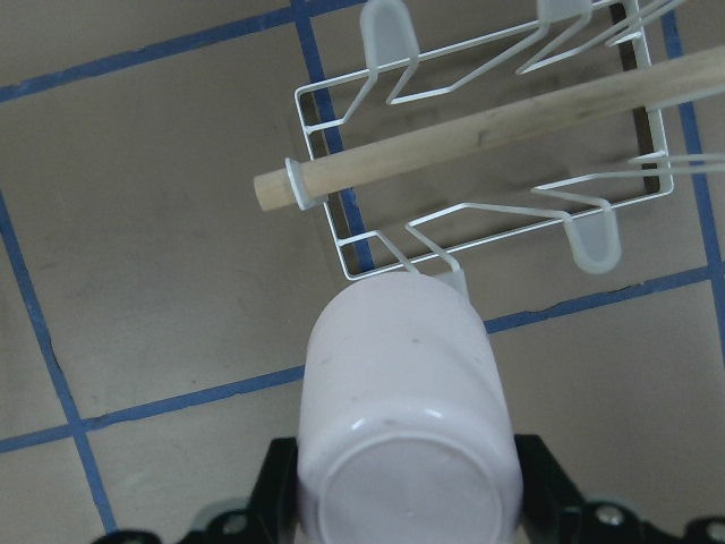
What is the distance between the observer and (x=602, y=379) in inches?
15.11

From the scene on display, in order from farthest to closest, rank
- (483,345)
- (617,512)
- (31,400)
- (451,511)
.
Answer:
(31,400) > (483,345) > (451,511) > (617,512)

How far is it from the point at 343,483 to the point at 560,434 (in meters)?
0.305

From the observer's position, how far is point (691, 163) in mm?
361

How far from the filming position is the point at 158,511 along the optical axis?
399mm

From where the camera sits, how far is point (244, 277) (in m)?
0.374

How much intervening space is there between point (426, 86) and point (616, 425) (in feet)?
0.921

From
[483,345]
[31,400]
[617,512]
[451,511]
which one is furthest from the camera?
[31,400]

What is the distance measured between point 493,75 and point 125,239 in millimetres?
277

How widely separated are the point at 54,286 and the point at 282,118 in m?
0.201

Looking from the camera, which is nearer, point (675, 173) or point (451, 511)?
point (451, 511)

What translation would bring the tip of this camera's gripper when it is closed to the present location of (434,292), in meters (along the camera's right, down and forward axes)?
(0.013, -0.050, 0.024)

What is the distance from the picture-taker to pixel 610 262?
0.209m

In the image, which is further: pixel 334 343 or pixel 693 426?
pixel 693 426

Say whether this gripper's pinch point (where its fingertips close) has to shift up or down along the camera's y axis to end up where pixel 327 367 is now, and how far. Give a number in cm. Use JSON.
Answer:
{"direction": "up", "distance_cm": 2.9}

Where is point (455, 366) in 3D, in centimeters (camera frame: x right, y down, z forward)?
(2.6, 2.7, 14.8)

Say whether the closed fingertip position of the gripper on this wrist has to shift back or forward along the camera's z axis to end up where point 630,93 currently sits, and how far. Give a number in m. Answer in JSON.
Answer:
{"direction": "forward", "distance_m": 0.025}

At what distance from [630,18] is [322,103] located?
20.9 centimetres

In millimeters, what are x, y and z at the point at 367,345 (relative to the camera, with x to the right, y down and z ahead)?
(1, 22, 158)

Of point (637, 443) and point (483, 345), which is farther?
point (637, 443)

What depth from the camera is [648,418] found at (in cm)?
38.8

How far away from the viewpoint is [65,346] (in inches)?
15.00

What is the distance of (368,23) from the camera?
0.654 feet

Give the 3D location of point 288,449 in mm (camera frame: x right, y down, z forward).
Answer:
(-21, 48, 144)

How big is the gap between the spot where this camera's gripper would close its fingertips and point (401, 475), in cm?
2.8

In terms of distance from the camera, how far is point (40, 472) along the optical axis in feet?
1.295

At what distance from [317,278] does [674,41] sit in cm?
28.9
